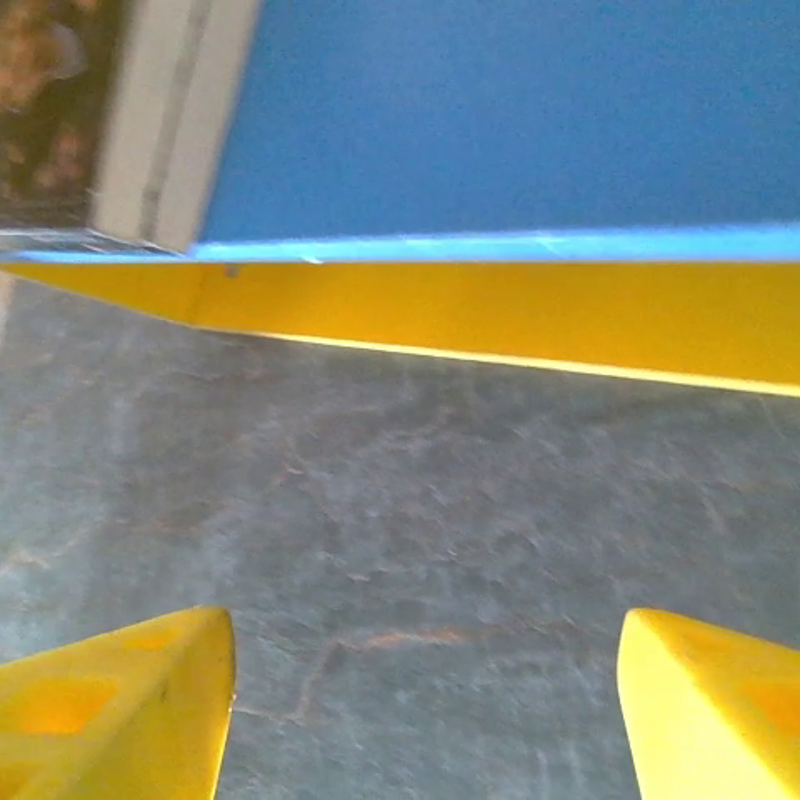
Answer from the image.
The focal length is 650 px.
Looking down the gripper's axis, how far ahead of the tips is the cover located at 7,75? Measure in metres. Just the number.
0.165

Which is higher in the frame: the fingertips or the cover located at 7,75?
the cover located at 7,75

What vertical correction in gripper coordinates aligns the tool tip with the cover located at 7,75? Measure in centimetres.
7.4 up

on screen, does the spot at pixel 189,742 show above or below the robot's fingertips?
below

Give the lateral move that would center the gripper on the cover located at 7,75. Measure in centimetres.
13.7 to the left

